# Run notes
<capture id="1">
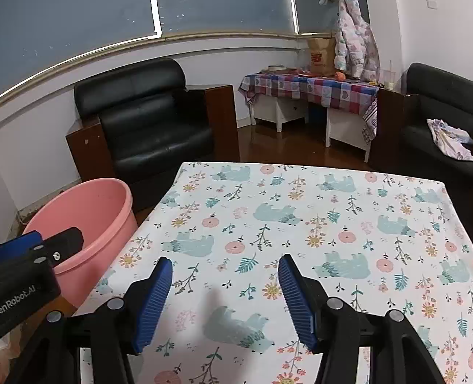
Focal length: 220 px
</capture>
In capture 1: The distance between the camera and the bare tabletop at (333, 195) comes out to 0.32 m.
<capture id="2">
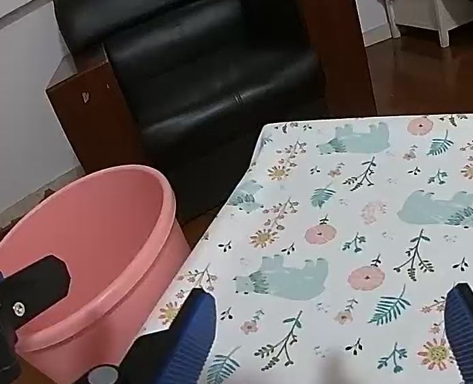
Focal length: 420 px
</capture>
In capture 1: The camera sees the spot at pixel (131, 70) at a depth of 1.29 m.
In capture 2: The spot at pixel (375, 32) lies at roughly 2.07 m from the camera.
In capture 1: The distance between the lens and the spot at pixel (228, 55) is 1.79 m.
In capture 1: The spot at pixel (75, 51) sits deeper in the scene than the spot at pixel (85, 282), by 0.83 m.
